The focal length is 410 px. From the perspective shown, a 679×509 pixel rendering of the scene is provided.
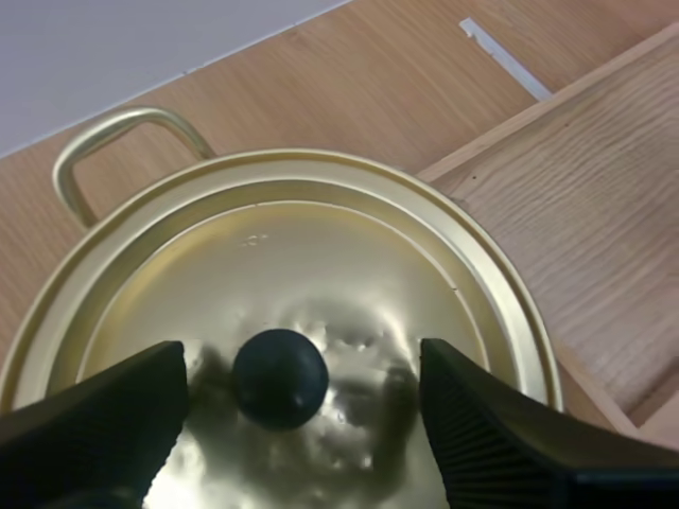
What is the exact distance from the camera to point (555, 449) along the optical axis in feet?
0.19

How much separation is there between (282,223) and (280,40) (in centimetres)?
18.1

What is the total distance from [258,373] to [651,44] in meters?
0.32

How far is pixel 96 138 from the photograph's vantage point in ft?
0.44

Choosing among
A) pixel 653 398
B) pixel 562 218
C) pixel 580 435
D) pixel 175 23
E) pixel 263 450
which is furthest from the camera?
pixel 175 23

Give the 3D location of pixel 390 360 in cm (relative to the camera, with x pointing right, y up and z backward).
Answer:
(1.4, -3.4, -13.3)

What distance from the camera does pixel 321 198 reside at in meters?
0.16

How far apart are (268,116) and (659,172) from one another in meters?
0.24

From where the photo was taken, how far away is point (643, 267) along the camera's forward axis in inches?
8.71

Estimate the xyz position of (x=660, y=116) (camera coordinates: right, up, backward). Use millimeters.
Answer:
(200, 88, -260)

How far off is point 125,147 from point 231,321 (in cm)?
16.4

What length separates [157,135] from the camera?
0.24 metres

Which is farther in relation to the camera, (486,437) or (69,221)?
(69,221)

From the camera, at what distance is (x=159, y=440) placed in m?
0.10

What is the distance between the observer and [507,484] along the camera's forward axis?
6.5 centimetres

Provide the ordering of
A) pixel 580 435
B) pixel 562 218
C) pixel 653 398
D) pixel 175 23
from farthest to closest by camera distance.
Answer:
pixel 175 23 → pixel 562 218 → pixel 653 398 → pixel 580 435

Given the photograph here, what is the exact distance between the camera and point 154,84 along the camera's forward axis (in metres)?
0.26

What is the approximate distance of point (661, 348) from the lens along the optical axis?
0.21m

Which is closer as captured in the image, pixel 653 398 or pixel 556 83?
pixel 653 398

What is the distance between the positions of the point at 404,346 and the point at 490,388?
5.5cm

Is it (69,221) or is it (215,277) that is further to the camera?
(69,221)

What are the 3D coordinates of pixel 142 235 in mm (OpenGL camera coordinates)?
(-72, 6, -144)

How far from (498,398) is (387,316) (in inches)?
2.53
